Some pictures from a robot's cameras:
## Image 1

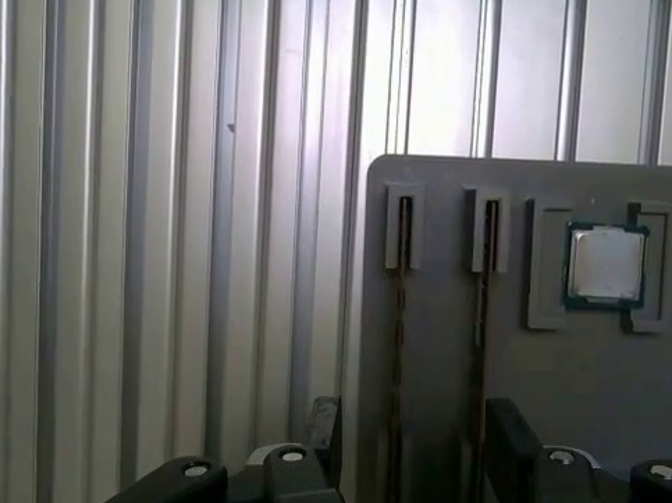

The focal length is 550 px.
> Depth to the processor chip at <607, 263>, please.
About 23.0 centimeters.
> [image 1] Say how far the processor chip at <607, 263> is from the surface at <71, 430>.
approx 25.8 centimeters
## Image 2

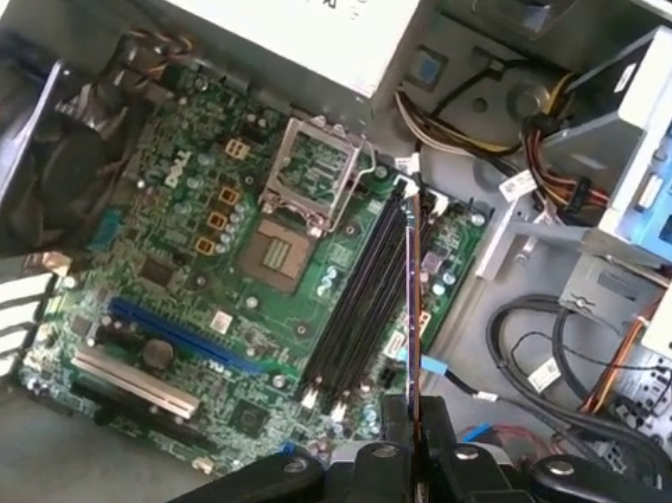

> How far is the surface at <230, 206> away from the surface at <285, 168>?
Close to 4.5 centimeters.
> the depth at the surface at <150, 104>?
It's 31.6 centimeters away.
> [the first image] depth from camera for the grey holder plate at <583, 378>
I'd say 24.6 centimeters.
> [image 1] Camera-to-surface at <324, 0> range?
I'd say 25.0 centimeters.
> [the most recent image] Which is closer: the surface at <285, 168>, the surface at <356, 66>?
The surface at <356, 66> is nearer.
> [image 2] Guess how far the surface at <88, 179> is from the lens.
Roughly 29.6 centimeters from the viewpoint.
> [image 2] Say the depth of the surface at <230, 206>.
Looks like 37.1 centimeters.
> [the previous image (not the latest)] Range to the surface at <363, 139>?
Around 25.1 centimeters.
